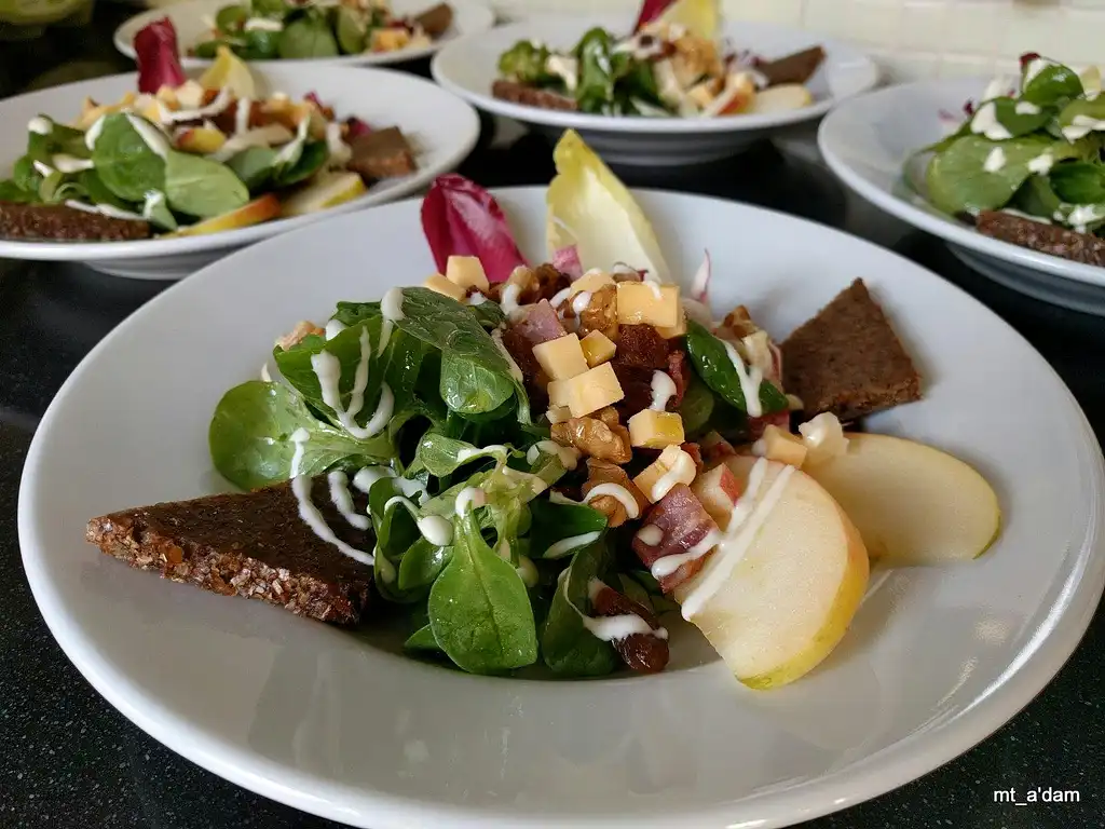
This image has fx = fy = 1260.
the walnut piece seen at <595, 438> distance from viewpoint:
33 cm
the dark rye bread triangle seen at <248, 548> depth (from camera):
31 cm
distance from camera to the diced ham piece seen at <676, 534>:
33 cm
closest between the apple slice seen at <779, 579> and the surface at <721, 267>:
The apple slice seen at <779, 579>
the surface at <344, 680> distance from viewpoint:
29 cm
the surface at <750, 610> observed depth:
31 cm
